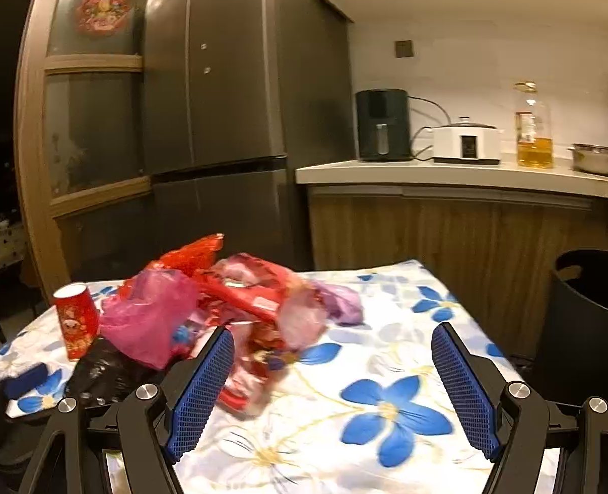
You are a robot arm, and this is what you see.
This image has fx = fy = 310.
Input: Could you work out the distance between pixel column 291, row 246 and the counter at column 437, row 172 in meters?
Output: Approx. 0.510 metres.
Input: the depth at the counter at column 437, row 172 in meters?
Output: Approx. 0.770 metres.
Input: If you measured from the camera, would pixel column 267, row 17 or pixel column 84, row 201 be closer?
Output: Pixel column 267, row 17.
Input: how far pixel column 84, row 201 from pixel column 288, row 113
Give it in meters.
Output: Approx. 0.887 metres.
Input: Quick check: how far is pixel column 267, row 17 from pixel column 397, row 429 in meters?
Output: Approx. 1.035 metres.
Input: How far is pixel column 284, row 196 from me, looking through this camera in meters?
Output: Approx. 0.955 metres.
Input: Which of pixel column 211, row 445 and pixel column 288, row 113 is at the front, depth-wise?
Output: Pixel column 211, row 445.
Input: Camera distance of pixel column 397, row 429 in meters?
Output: Approx. 0.205 metres.
